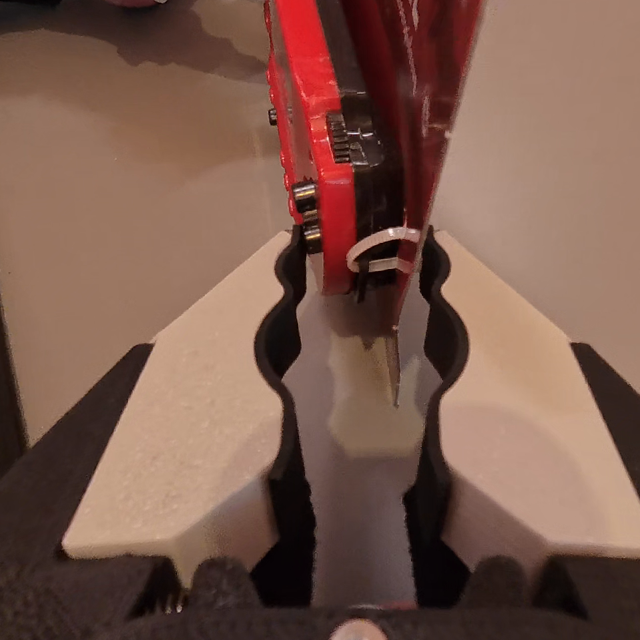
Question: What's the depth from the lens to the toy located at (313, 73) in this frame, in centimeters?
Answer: 12.9 cm.

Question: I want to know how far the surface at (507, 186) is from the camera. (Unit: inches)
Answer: 7.9 in.

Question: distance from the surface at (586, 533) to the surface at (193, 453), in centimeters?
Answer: 5.1 cm.

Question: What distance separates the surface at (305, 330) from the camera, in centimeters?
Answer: 20.1 cm.

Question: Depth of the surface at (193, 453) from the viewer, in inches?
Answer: 3.0 in.

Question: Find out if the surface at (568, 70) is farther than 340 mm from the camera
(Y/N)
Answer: N.

